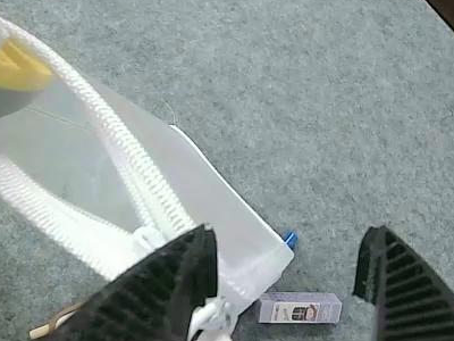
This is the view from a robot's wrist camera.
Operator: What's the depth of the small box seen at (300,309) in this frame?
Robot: 14 inches.
